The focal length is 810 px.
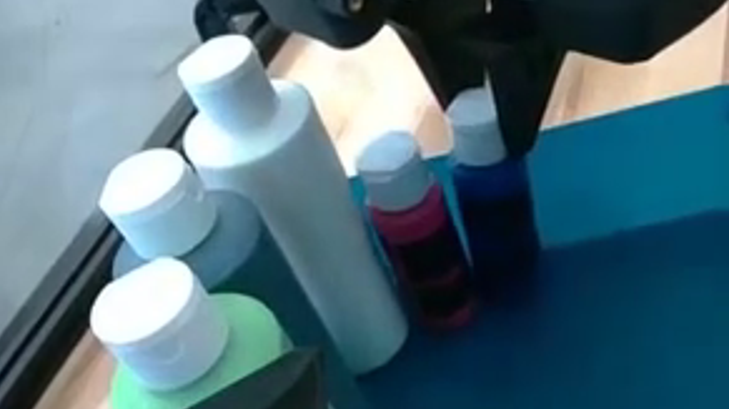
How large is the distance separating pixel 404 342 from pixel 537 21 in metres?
0.183

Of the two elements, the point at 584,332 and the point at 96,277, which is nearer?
the point at 584,332

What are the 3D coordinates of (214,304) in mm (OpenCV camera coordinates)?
(-39, 27, 221)

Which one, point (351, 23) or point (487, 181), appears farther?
point (487, 181)

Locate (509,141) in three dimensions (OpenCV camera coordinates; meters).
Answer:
(0.059, -0.025, 0.324)

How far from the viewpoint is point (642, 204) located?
1.242 feet

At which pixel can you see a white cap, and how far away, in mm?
[394, 169], 319 mm

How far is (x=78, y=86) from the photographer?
103.27 inches

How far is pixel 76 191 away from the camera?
7.319ft

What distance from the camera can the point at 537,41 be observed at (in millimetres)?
257

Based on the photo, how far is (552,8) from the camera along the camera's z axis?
0.238 m

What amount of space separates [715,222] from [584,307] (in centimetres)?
7.9

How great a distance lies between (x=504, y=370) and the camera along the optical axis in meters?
0.355

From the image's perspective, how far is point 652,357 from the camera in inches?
13.15

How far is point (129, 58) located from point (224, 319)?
2.580m

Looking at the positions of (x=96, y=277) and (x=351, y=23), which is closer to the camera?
(x=351, y=23)

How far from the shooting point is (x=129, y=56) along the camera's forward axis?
2678 mm

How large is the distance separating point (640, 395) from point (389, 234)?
124mm

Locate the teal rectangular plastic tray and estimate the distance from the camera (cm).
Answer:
(677, 350), 33.3 cm
